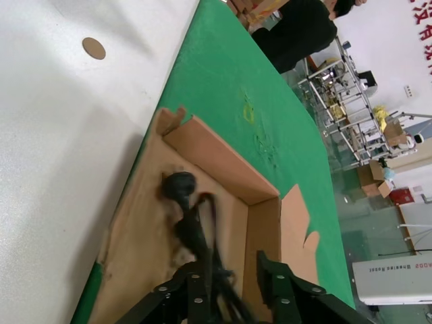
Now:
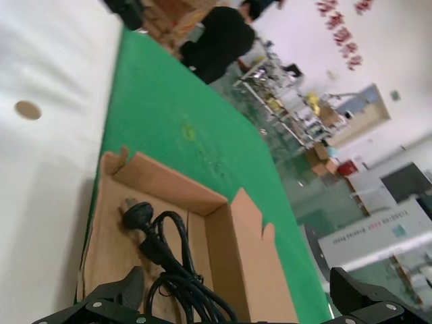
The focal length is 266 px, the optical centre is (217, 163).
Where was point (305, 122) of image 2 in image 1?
[366, 136]
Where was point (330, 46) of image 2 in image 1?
[416, 59]
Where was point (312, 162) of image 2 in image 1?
[364, 180]
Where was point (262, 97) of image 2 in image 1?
[325, 101]
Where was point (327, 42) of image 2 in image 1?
[415, 54]
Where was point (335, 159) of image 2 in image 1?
[390, 183]
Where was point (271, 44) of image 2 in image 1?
[348, 45]
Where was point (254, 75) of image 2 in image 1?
[322, 77]
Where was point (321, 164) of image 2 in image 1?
[374, 185]
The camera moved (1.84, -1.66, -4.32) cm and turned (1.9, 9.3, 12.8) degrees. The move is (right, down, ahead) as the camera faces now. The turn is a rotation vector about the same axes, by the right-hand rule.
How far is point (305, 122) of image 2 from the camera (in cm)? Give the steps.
In image 1: (366, 136)
Lens distortion: small
Without the rotation = (366, 136) rotated by (-1.9, -9.3, -12.8) degrees = (306, 121)
Parallax in x = 306 − 305 = 1 px, too small to triangulate
Depth ≈ 524.7 cm
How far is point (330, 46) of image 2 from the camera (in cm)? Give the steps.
In image 1: (416, 59)
Lens distortion: small
Without the rotation = (416, 59) rotated by (-1.9, -9.3, -12.8) degrees = (331, 45)
Parallax in x = 331 − 330 = 1 px, too small to triangulate
Depth ≈ 488.3 cm
